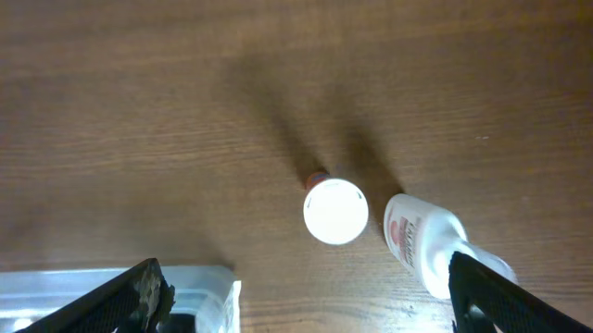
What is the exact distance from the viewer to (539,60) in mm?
287

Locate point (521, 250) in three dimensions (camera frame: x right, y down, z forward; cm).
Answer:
(22.5, 8.4, 29.4)

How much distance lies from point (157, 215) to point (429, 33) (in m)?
0.321

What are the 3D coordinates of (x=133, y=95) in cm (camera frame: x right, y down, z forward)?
(-15.8, -6.9, 29.6)

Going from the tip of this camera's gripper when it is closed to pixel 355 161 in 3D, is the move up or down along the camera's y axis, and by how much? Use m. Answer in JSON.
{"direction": "up", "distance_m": 0.039}

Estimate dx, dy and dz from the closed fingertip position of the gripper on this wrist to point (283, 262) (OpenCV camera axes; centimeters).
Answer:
(-1.0, 6.2, 20.4)

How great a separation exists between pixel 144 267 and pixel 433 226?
179 millimetres

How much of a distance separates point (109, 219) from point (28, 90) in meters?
0.153

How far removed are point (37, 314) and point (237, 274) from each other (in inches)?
8.24

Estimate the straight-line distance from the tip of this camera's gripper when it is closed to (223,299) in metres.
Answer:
0.170

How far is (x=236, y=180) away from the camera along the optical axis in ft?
0.972

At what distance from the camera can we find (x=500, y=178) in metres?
0.291

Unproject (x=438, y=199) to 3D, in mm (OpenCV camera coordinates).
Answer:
(142, 33, 293)

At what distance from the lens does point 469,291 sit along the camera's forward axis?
0.279 feet

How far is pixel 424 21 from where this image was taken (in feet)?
0.944

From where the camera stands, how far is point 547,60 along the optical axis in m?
0.287

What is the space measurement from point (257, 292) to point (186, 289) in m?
0.086

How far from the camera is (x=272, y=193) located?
296mm

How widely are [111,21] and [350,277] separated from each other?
13.65 inches

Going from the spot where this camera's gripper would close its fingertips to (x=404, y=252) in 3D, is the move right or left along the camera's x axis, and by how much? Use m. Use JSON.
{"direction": "right", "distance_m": 0.087}

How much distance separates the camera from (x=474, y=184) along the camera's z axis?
292 millimetres

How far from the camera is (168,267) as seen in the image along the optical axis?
30.2 centimetres
